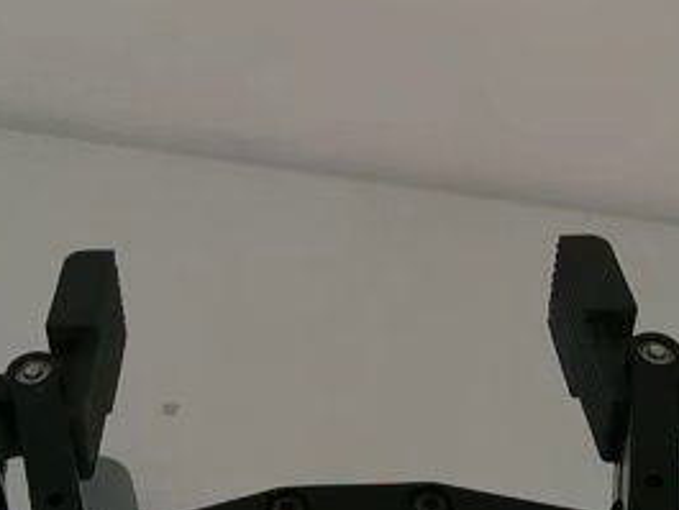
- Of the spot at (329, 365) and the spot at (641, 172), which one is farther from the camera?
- the spot at (641, 172)
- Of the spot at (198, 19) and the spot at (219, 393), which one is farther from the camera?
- the spot at (198, 19)
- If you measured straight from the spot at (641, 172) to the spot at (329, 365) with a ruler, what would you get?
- 17.5 cm
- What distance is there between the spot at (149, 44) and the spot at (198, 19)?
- 2.8 cm
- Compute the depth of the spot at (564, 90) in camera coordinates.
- 43.3 cm
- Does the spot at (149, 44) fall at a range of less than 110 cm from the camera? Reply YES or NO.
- YES
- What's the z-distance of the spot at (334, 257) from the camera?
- 42.2 cm
